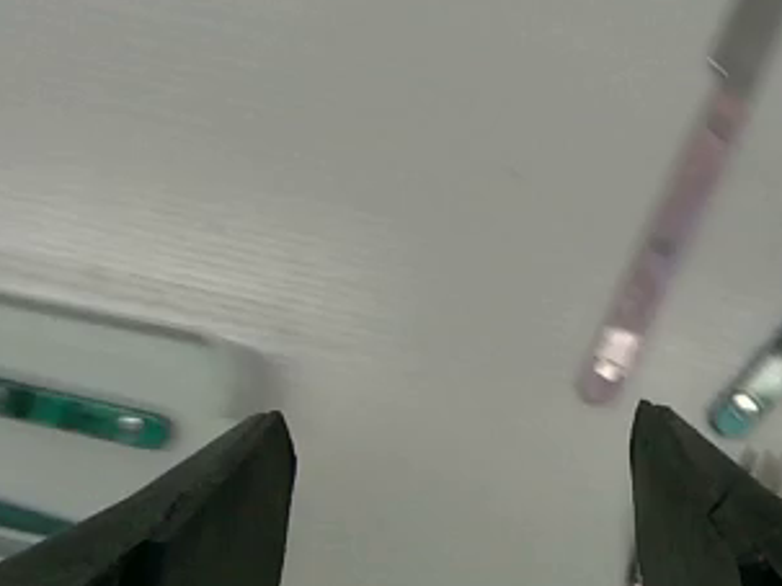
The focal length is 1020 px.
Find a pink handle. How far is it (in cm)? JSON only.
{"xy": [700, 166], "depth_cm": 33.9}
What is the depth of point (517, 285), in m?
0.336
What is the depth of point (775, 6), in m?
0.344
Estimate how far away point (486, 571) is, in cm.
32.8
